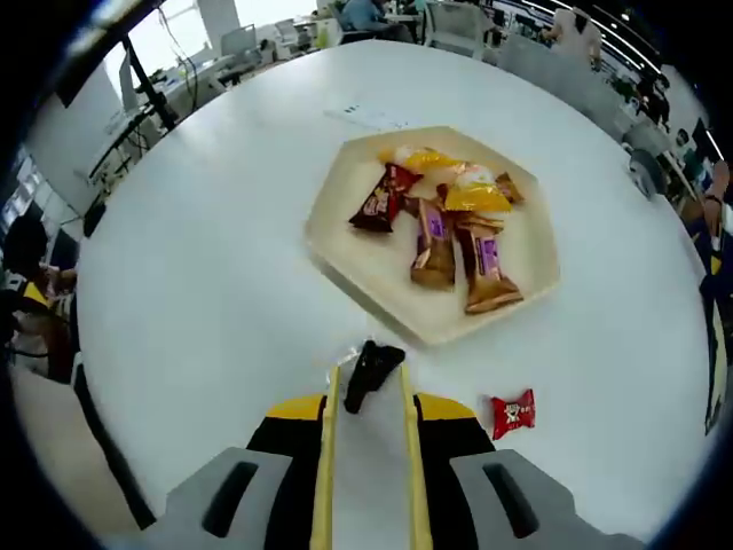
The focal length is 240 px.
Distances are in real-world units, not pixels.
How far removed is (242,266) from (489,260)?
0.647 feet

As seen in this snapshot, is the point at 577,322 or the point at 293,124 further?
the point at 293,124

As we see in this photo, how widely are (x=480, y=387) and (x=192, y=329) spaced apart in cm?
23.9

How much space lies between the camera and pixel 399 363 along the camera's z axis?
0.153 metres

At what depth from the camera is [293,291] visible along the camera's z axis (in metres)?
0.180

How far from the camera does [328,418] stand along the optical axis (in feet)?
0.250

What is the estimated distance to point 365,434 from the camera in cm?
13.8

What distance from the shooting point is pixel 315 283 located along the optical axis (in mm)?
183

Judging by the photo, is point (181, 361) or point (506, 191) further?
point (506, 191)

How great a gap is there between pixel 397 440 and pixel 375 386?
42 mm

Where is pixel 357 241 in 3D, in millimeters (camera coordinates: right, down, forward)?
(-10, -32, 188)

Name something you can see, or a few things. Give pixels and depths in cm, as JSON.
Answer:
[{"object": "white tabletop", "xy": [206, 287], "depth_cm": 18.6}, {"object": "red-wrapped candy", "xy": [513, 411], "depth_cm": 12.2}]

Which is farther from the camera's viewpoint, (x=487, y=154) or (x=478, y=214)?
(x=487, y=154)

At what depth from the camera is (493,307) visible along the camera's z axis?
147 millimetres

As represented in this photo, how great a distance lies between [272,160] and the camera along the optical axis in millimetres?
247

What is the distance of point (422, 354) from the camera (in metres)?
0.158

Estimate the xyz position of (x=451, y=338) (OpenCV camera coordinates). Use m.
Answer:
(0.054, 0.037, 0.152)

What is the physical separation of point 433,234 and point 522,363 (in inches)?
4.70
